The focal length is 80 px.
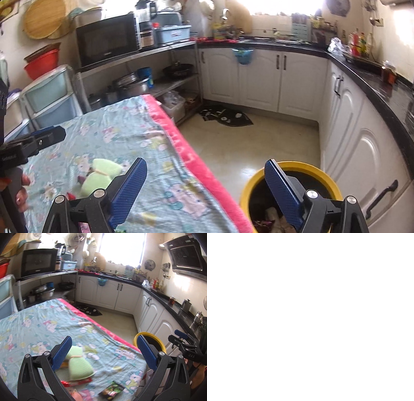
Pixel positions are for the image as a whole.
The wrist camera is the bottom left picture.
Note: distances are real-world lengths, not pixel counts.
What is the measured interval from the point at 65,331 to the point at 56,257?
2.431ft

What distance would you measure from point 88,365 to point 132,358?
0.20 m

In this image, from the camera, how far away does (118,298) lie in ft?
4.91

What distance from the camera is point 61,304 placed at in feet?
1.77

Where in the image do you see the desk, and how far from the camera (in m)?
[39,321], 0.350 m

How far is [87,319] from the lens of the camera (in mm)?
462

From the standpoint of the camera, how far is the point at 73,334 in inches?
13.76

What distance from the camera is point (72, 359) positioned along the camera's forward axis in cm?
20.4

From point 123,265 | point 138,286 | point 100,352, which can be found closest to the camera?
point 100,352

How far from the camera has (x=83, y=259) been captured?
1506mm

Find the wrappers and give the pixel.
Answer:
(111, 390)

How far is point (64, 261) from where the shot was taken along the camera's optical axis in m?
0.87

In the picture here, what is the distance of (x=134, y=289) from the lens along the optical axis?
1351 mm

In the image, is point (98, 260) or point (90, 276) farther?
point (98, 260)

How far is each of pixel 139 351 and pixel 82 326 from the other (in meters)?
0.32

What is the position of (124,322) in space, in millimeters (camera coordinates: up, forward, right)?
(-133, 1521, 423)

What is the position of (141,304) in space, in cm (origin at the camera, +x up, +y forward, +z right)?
(18.1, 125.5, 65.4)

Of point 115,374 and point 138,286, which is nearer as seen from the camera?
point 115,374

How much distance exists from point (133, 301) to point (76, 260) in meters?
1.35
